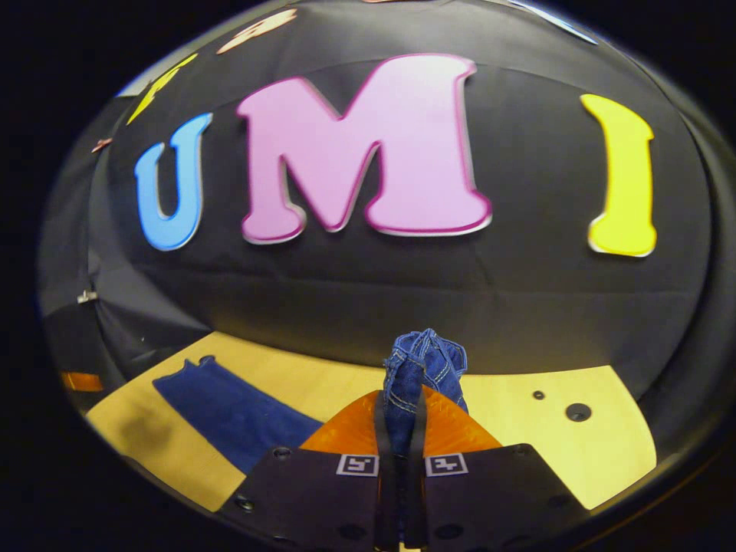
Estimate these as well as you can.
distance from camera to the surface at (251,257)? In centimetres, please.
roughly 50.3 cm
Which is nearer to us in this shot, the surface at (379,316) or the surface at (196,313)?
the surface at (379,316)
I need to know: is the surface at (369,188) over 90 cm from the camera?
no
